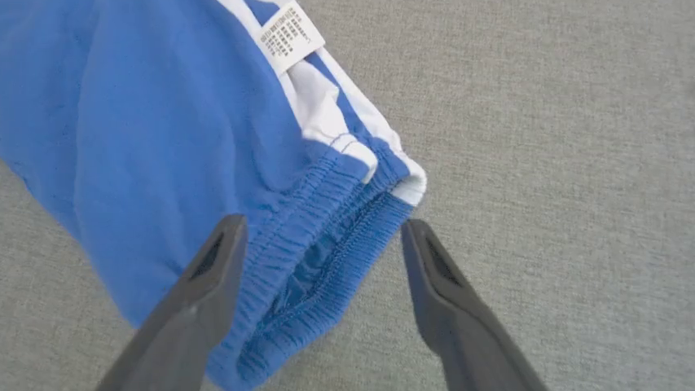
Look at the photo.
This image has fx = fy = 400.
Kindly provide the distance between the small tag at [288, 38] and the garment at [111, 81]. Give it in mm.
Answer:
81
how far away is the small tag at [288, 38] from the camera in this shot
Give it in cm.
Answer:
18.0
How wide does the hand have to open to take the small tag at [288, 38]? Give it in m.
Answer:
0.024
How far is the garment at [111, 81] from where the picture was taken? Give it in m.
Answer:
0.177
